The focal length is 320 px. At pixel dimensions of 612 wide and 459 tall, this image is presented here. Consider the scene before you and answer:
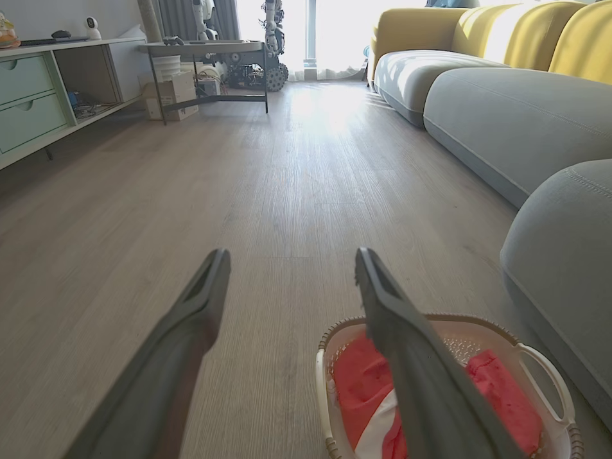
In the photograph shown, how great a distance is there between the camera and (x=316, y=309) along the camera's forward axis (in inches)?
27.92

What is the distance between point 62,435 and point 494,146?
1350mm

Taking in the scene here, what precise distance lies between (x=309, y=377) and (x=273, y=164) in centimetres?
105.5

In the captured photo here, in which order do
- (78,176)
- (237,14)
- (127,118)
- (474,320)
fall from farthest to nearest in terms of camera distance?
(237,14), (127,118), (78,176), (474,320)

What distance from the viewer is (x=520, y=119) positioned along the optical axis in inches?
37.55

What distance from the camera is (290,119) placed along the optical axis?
2.177 metres

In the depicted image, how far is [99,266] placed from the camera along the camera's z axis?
85.4 centimetres

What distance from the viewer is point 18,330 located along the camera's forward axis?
671 mm

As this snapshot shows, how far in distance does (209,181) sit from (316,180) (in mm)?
451

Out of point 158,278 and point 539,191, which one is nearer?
point 539,191

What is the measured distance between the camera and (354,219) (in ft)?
3.373

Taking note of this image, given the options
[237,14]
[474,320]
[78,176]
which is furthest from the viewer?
[237,14]

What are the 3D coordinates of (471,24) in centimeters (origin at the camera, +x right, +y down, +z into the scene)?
(121.5, -150.4, 222.6)

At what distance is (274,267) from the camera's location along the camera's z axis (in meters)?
0.832

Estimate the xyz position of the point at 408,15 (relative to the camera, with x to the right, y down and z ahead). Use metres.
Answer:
(0.841, -1.756, 2.496)

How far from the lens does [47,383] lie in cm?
56.7

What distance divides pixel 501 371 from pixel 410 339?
463 millimetres

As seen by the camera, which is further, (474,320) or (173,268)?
(173,268)

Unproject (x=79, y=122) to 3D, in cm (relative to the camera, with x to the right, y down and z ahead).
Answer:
(-113.4, -53.8, 151.1)

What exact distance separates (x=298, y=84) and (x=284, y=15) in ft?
2.362

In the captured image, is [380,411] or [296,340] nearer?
[380,411]

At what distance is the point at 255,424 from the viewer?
19.91 inches

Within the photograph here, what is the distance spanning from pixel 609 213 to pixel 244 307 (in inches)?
26.46
